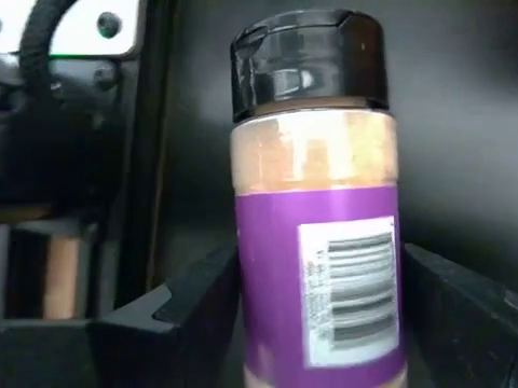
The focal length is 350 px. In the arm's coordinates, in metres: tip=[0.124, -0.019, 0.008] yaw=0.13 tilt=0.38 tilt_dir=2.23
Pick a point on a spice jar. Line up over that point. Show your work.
Spice jar: at (316, 184)
Going straight down, the gripper lands at: (310, 258)
Offset right in the image ≈ 0.005 m
Offset up in the image ≈ 0.023 m
Image right, in the arm's axes = (cos(yaw), sin(yaw)) = (cos(0.13), sin(0.13)) = (0.992, 0.130)
Image up, in the arm's axes = (-sin(yaw), cos(yaw)) = (-0.130, 0.992)
Move = offset right × image right + offset up × image up = 0.005 × (0.992, 0.130) + 0.023 × (-0.130, 0.992) = (0.002, 0.023) m
New position = tip + move = (0.124, -0.019) + (0.002, 0.023) = (0.126, 0.004) m
Distance to move = √(0.002² + 0.023²) = 0.023 m
Already lined up (within 0.02 m)? 0.023 ≥ 0.02, so no
